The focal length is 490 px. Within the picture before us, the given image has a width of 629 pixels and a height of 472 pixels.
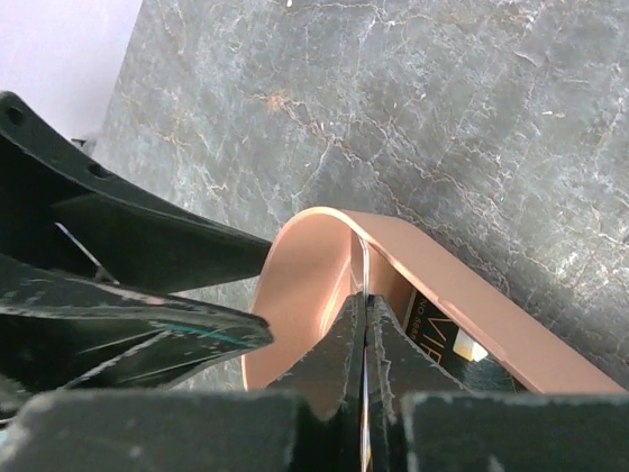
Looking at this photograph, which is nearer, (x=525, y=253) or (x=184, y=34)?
(x=525, y=253)

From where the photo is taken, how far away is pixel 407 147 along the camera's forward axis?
0.671 feet

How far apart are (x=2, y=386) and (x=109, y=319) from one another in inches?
1.51

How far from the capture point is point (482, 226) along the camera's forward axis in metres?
0.172

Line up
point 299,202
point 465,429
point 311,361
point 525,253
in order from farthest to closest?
point 299,202 > point 525,253 > point 311,361 > point 465,429

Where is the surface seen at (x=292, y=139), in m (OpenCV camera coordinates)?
(-0.011, -0.053, 0.273)

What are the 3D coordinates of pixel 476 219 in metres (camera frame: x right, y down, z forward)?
(0.060, -0.006, 0.174)

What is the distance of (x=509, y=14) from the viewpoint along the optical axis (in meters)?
0.168

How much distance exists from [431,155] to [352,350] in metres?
0.118

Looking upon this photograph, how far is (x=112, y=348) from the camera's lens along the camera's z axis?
0.178 m

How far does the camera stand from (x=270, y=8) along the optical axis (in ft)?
0.985

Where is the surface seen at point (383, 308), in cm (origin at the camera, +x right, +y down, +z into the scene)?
(1.9, 1.9, 12.8)

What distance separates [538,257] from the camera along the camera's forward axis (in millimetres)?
154

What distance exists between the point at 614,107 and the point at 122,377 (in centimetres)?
19.1

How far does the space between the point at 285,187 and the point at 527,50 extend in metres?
0.149

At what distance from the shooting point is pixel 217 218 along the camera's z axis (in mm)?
339

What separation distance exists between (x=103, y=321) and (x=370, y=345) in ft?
0.353

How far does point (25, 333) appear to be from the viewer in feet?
0.567

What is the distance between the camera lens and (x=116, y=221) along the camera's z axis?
204 mm

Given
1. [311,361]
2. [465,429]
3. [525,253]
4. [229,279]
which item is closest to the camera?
[465,429]

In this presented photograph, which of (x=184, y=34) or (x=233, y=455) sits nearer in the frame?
(x=233, y=455)

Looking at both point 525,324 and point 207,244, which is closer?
point 525,324

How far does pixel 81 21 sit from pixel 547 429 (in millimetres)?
637
